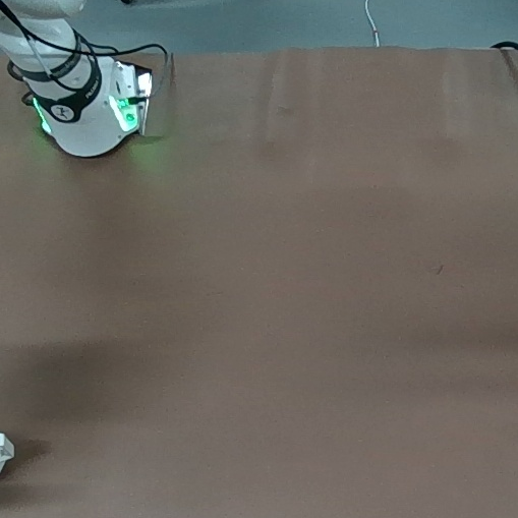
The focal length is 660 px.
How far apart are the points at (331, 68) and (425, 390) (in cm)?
70.4
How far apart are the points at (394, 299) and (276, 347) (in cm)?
22.5
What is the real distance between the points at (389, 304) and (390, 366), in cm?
11.7
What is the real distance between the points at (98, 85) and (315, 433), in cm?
74.5
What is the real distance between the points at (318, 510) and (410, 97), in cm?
82.5
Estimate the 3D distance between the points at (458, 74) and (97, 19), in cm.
177.5
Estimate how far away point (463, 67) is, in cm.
135.3
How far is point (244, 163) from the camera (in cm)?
128.7
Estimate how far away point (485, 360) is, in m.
1.14
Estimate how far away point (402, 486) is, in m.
1.06
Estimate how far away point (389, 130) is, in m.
1.29
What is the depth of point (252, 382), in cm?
113.9
